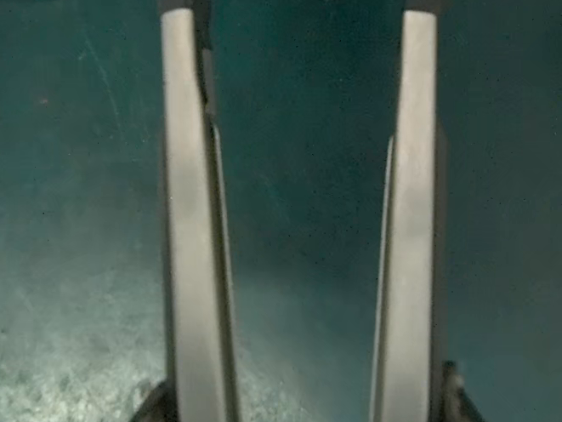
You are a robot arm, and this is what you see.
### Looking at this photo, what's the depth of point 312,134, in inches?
6.5

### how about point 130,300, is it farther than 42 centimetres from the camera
No.

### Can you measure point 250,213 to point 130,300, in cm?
4.1

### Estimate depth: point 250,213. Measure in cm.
16.7

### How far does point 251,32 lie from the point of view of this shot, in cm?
16.1

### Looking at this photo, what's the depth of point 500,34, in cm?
16.3

